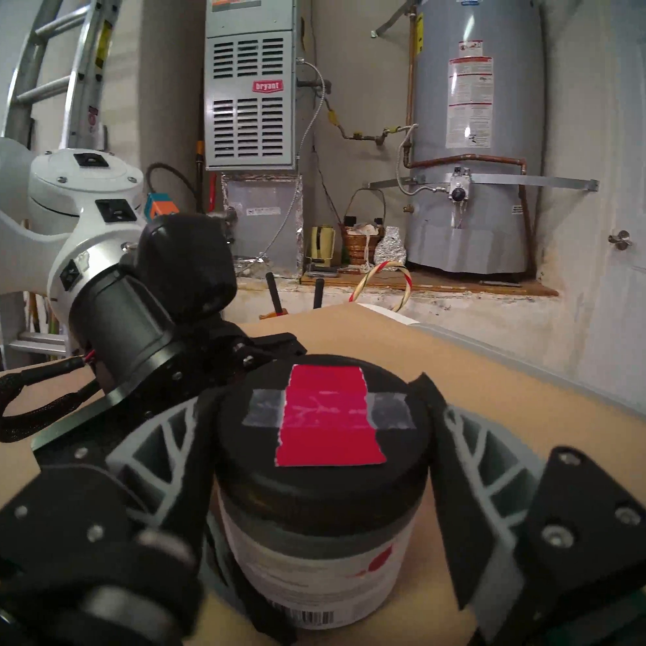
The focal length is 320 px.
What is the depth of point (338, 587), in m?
0.086
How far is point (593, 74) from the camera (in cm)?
92.3
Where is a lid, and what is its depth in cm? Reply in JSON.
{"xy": [322, 487], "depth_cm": 7.3}
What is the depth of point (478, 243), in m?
1.264
